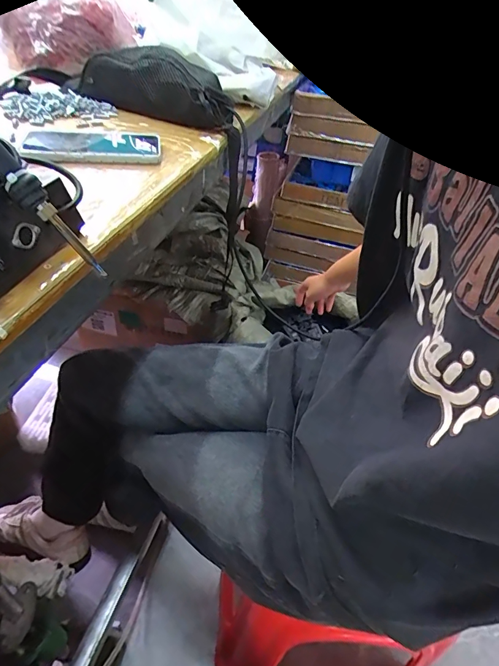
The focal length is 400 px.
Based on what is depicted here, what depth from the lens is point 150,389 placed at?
51.4cm

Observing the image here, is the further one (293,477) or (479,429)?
(293,477)

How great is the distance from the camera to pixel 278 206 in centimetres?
119.9

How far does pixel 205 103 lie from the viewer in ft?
1.965

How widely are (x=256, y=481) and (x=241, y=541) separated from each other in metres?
0.067

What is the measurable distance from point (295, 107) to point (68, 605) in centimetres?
123.4

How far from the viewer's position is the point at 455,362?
0.246m

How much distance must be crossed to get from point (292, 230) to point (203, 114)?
67.0 centimetres

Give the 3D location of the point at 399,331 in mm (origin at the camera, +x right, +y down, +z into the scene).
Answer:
(155, -2, 417)

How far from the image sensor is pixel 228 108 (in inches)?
24.86

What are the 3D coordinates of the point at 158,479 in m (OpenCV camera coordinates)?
(-0.117, 0.189, 0.522)

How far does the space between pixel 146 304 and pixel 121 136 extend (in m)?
0.458

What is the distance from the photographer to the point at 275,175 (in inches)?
64.26

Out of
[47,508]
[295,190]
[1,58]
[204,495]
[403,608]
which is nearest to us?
[403,608]

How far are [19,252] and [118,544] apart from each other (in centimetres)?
83.2

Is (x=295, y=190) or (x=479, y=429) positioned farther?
(x=295, y=190)

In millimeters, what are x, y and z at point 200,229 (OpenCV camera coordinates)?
(-120, -255, 993)

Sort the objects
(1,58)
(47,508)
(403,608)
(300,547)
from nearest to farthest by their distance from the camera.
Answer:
(403,608) → (300,547) → (47,508) → (1,58)

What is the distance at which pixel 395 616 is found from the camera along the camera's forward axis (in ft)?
1.045

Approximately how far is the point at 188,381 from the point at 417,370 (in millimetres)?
312

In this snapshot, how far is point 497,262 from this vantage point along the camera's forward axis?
21.1cm

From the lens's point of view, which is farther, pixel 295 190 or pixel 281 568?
pixel 295 190

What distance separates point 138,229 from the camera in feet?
1.417
